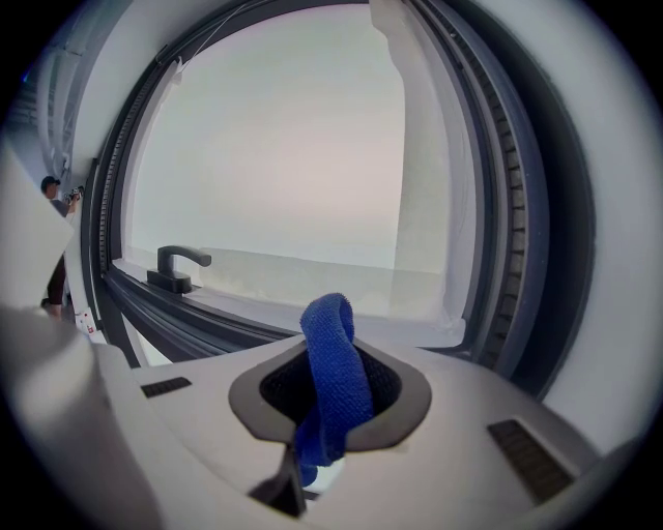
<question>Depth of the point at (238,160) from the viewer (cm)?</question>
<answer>I'd estimate 16.1 cm.</answer>
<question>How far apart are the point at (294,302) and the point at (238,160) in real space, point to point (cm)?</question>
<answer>Just about 19.0 cm.</answer>
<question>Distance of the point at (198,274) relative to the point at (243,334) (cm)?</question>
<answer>The distance is about 15.1 cm.</answer>
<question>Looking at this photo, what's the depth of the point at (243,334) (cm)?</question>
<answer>Depth: 11.7 cm.</answer>
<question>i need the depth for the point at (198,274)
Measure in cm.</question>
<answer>Depth: 19.1 cm.</answer>
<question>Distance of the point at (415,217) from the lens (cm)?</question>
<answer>That's 13.8 cm.</answer>
